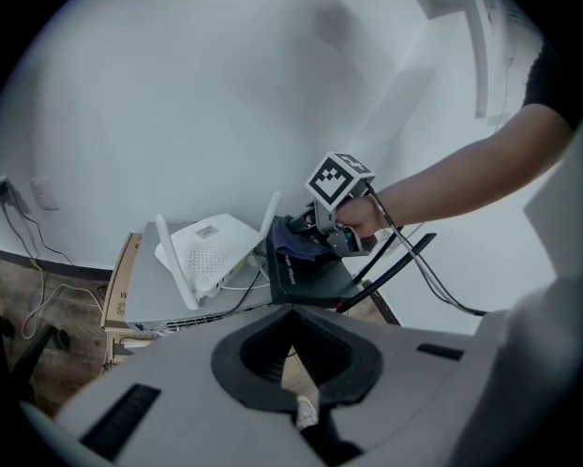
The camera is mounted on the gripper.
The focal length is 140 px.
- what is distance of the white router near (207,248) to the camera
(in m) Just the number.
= 0.211
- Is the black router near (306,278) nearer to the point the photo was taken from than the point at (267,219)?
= yes
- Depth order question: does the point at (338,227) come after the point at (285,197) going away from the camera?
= no
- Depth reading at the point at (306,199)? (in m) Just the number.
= 0.456
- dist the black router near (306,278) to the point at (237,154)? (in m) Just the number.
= 0.298
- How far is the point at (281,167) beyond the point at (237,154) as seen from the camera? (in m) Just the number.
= 0.065
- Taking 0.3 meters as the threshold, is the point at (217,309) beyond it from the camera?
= no
